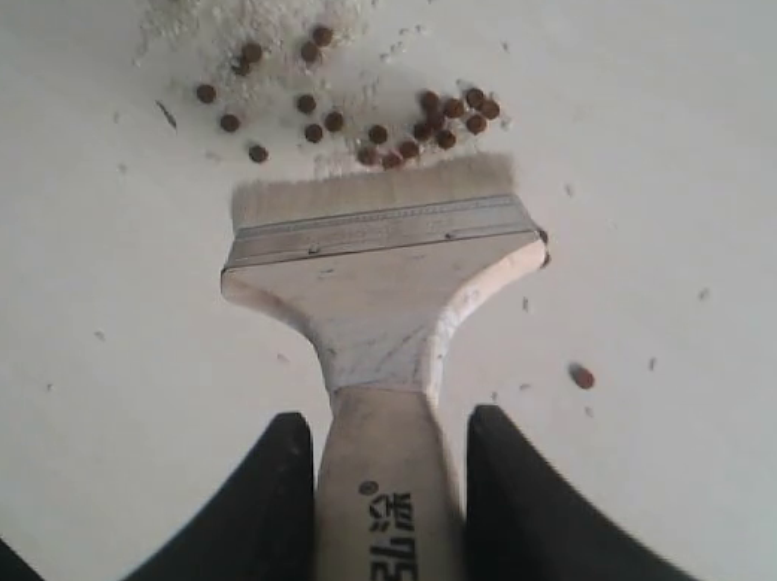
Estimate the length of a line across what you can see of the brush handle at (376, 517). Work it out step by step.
Actual span: about 2.1 cm
Edges: (316, 517), (461, 517)
Apparent span = 461 - 316 = 145 px
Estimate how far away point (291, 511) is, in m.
0.091
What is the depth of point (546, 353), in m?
0.305
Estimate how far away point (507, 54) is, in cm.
29.9
